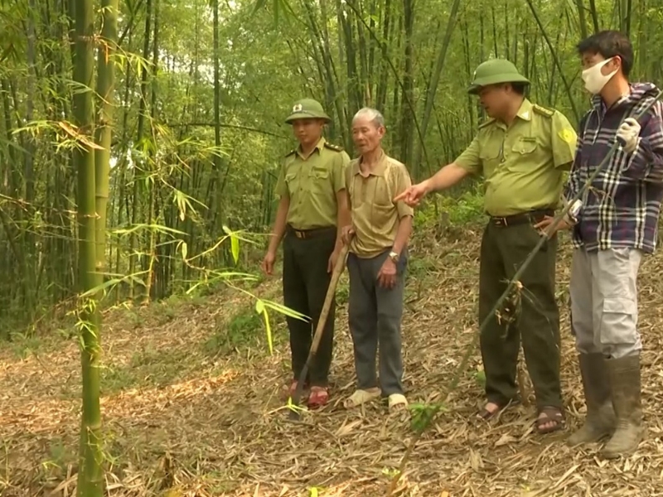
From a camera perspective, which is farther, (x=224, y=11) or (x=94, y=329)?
(x=224, y=11)

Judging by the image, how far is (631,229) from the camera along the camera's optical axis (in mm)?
2504

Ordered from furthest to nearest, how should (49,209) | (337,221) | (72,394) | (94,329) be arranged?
(72,394)
(337,221)
(49,209)
(94,329)

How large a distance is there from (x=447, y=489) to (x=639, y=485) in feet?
2.05

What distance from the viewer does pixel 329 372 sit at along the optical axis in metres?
4.00

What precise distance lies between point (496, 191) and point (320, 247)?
0.95 metres

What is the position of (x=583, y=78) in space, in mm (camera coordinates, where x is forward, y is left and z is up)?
(2573, -884, 597)

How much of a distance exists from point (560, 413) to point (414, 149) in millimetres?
6258

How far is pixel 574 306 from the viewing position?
2736 mm

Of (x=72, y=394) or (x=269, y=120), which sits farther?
(x=269, y=120)

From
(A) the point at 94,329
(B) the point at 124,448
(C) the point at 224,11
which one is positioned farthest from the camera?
(C) the point at 224,11

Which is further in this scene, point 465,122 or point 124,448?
point 465,122

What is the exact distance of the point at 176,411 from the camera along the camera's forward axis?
413cm

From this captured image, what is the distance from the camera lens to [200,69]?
1155 centimetres

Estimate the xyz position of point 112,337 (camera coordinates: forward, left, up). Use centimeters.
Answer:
(683, 207, -84)

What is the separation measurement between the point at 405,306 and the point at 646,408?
2.40 meters

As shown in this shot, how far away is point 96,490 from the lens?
2.08 meters

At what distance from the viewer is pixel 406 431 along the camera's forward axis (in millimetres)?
3136

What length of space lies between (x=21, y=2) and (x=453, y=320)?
10.2ft

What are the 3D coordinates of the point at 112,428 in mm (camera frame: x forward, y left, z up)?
(3339, 1010, -831)

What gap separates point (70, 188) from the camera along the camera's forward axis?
7.57 metres

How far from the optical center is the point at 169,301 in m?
8.08

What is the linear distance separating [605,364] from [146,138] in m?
1.79
